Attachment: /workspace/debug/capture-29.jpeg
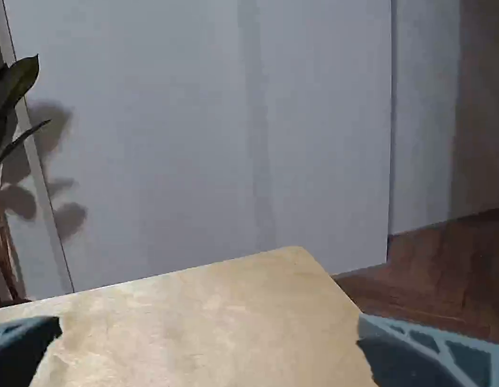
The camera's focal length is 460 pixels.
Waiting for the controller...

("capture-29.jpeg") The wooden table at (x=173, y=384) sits 1.4 ft from the camera.
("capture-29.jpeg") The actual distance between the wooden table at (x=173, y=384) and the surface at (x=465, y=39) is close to 6.6 ft.
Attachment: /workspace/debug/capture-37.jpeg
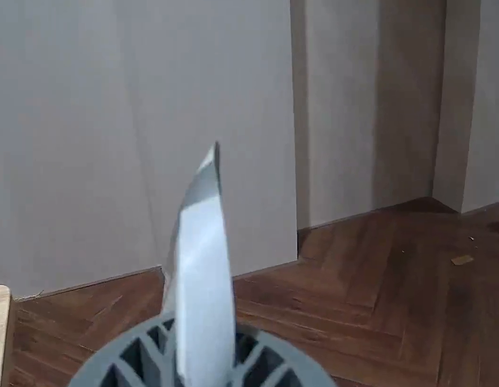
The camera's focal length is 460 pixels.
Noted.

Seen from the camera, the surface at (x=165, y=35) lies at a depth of 4.3 ft.
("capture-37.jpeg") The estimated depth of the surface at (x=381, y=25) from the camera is 5.8 ft.
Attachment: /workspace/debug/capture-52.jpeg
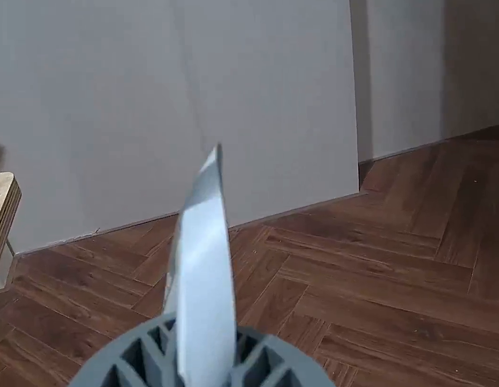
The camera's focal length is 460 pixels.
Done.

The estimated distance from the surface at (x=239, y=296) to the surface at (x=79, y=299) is 1.7 ft.
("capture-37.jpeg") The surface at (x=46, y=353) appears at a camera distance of 4.5 ft.
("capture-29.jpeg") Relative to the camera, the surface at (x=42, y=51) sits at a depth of 4.8 ft.
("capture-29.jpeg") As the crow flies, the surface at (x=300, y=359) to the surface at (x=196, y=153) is 4.5 ft.
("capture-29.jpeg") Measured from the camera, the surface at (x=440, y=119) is 6.7 ft away.
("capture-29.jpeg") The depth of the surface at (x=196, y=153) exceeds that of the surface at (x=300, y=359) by 4.3 ft.
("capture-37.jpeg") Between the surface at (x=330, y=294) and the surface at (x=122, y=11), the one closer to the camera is the surface at (x=122, y=11).
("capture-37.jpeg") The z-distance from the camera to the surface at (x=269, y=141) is 5.1 ft.
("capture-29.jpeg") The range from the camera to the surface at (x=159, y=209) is 5.8 ft.
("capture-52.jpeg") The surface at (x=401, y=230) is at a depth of 4.7 ft.
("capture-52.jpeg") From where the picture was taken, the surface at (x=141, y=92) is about 4.9 ft away.
